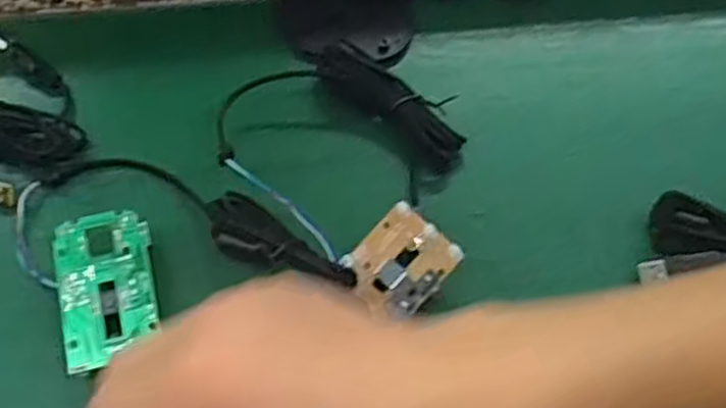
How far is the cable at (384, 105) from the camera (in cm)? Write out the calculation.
Endpoints: (329, 44), (459, 159)
True size ≈ 9.8 cm
Size in the image = √((459 - 329)² + (159 - 44)²) = 174 px
Focal length ≈ 780 px
Distance from the camera = focal length × true size / size in the image = 780 × 9.8 / 174 = 43.9 cm
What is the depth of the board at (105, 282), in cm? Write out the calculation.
Endpoints: (86, 215), (104, 365)
True size ≈ 7.5 cm
Size in the image = √((104 - 86)² + (365 - 215)²) = 151 px
Distance from the camera = focal length × true size / size in the image = 780 × 7.5 / 151 = 38.7 cm
